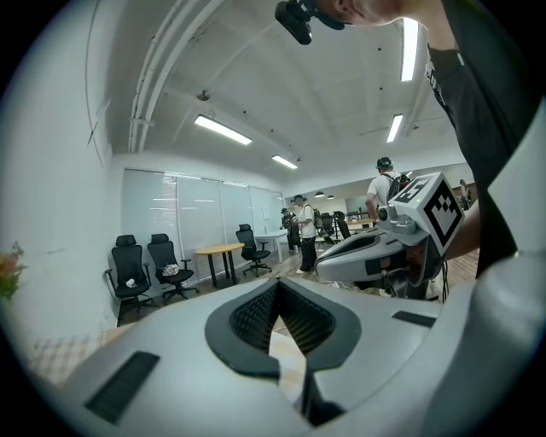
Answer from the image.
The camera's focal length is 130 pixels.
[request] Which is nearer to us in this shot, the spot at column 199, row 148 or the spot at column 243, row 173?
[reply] the spot at column 199, row 148
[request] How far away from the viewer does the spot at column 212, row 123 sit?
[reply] roughly 1.70 meters
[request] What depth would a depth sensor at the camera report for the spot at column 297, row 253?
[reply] roughly 4.02 meters
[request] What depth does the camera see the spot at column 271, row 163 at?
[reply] roughly 4.85 meters
